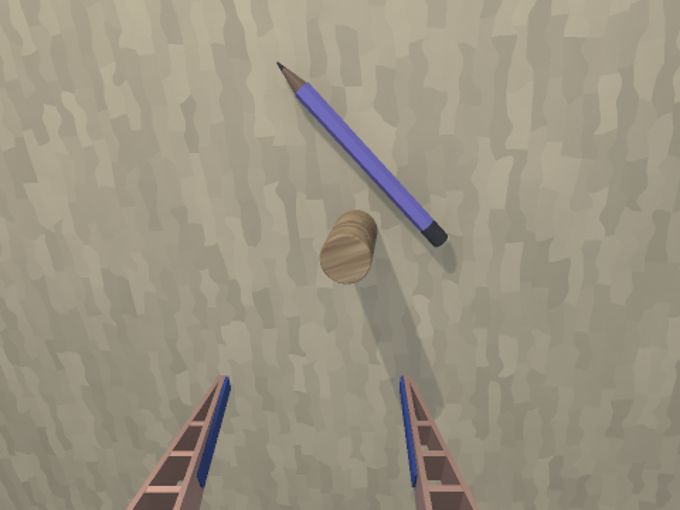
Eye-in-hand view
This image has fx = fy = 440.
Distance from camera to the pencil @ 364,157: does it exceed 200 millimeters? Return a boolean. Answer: True
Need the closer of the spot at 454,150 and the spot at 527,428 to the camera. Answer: The spot at 454,150.
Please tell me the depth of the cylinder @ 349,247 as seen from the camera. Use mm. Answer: 219 millimeters.
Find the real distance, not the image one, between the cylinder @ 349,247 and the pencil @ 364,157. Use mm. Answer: 59 millimeters.
